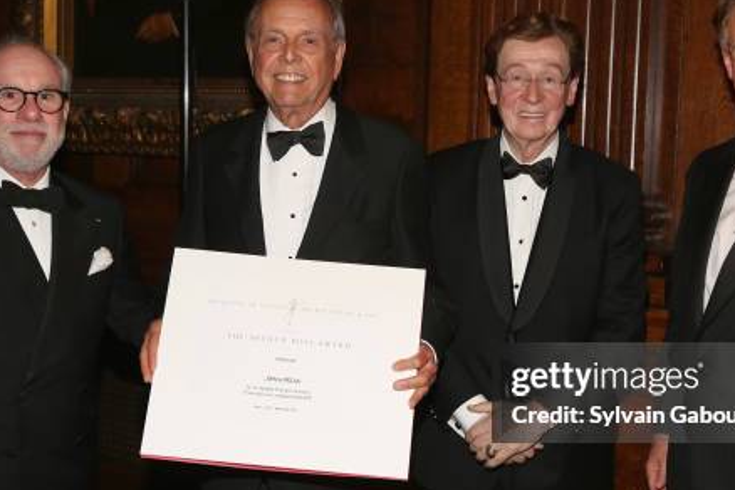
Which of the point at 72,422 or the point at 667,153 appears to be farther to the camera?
the point at 667,153

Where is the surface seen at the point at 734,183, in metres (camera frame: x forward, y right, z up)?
(2.57, 0.97, 0.16)

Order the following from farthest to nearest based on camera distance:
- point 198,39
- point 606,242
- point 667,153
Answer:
point 198,39 → point 667,153 → point 606,242

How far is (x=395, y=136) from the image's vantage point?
106 inches

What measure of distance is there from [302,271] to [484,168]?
29.7 inches

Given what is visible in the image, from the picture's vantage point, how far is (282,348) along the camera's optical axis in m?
2.37

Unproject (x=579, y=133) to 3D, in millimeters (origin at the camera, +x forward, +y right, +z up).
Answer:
(3481, 757, 398)

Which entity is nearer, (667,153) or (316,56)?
(316,56)

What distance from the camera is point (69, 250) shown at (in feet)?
8.90

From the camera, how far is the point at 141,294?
298 cm

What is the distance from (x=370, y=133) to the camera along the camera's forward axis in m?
2.70

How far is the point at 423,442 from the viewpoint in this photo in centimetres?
285

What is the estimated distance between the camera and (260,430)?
7.67 ft

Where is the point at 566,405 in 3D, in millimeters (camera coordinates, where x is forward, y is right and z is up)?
(2743, 563, -454)

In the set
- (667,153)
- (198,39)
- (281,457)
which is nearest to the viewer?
(281,457)

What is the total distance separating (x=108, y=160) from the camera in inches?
188

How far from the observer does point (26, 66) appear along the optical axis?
107 inches

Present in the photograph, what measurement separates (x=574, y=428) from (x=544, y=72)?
1009 millimetres

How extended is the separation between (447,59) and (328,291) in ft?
5.19

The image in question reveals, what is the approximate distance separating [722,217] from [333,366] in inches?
43.2

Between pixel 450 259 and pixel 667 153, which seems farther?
pixel 667 153

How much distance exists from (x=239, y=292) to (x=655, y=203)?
1659 millimetres

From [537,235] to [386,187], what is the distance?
1.51ft
